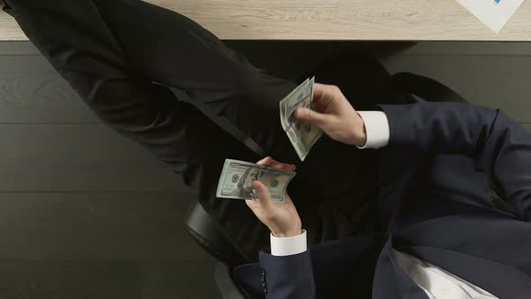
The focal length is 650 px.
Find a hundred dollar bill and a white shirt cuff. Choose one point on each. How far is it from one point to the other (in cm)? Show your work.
Hundred dollar bill: at (295, 127), depth: about 126.7 cm
White shirt cuff: at (375, 129), depth: about 128.3 cm
Difference in the image plane: about 15.8 cm
Depth difference = 128.3 - 126.7 = 1.6 cm
Distance = sqrt(difference in the image plane^2 + depth difference^2) = sqrt(15.8^2 + 1.6^2) = 15.9 cm
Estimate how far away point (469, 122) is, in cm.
128.9
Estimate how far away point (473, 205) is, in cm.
132.5
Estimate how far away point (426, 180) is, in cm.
137.0
